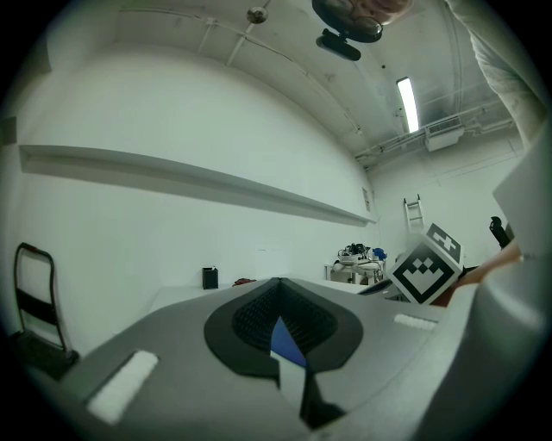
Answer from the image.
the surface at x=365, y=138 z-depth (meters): 1.834
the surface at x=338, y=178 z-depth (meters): 1.514
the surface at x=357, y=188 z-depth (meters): 1.927
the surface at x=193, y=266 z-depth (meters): 0.595
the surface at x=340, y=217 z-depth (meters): 1.648
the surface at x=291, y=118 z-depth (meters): 1.159
